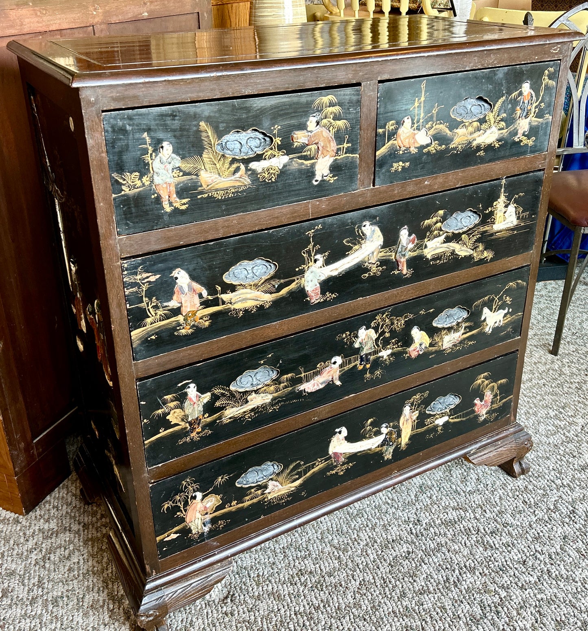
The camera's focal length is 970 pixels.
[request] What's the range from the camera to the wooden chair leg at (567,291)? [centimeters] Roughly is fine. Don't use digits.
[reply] Two hundred sixty-six centimetres.
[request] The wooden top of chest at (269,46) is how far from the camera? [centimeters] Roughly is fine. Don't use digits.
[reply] One hundred seventy-two centimetres.
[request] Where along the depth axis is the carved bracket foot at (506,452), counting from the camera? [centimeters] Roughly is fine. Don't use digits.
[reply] Two hundred twenty centimetres.
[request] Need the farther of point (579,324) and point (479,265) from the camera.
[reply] Point (579,324).
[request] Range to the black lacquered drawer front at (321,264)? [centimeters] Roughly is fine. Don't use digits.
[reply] One hundred seventy-four centimetres.
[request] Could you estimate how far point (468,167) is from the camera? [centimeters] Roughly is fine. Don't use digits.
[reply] One hundred eighty-four centimetres.
